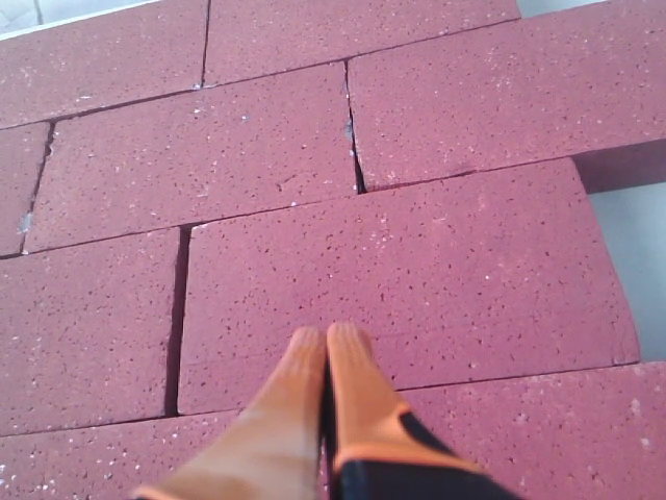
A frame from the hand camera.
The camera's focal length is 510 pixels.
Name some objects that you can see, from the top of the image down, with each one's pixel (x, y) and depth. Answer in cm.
1. red brick: [250, 39]; 42.7 cm
2. red brick: [152, 49]; 45.1 cm
3. red brick: [591, 77]; 32.6 cm
4. red brick: [277, 142]; 36.5 cm
5. red brick: [22, 149]; 42.7 cm
6. red brick: [508, 272]; 27.8 cm
7. red brick: [86, 329]; 32.6 cm
8. red brick: [600, 434]; 23.2 cm
9. red brick: [108, 461]; 28.0 cm

